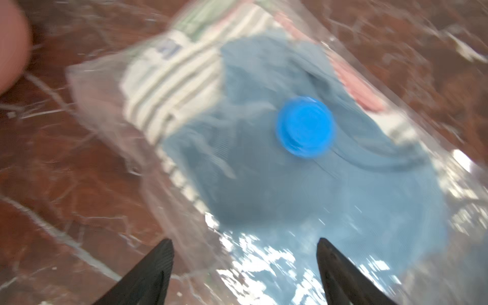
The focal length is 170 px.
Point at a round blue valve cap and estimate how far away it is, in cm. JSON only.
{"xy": [305, 126], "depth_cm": 15.2}
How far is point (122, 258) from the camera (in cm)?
17.7
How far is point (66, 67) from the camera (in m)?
0.223
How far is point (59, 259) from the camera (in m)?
0.177
